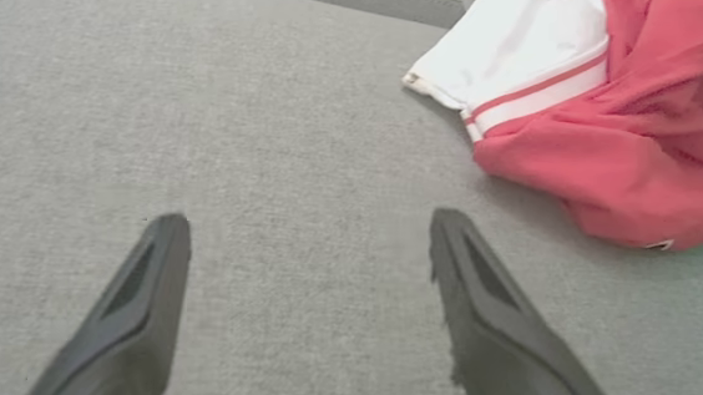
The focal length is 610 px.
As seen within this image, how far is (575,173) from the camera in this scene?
0.26 meters

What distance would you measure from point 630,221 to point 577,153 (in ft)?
0.11

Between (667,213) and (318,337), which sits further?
(667,213)

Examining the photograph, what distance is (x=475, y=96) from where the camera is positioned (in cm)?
30.4

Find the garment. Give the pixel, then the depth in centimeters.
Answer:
(631, 115), 27.5 centimeters

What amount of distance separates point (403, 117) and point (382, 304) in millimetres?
121

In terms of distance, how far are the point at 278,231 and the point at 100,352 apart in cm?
15.3

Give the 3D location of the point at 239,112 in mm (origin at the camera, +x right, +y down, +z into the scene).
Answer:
(-51, -39, 274)

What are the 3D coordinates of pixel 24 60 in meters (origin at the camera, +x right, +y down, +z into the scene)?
(-0.149, -0.062, 0.263)

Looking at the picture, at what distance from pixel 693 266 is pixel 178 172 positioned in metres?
0.23

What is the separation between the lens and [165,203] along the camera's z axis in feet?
0.72

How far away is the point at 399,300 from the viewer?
219mm

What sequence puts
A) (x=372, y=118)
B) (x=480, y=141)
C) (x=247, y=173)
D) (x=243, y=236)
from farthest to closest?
1. (x=372, y=118)
2. (x=480, y=141)
3. (x=247, y=173)
4. (x=243, y=236)

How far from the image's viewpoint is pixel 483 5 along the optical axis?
33.6 centimetres

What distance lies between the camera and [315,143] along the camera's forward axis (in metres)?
0.27

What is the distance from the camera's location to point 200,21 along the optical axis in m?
0.34

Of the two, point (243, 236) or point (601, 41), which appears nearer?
point (243, 236)

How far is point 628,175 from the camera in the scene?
259 mm
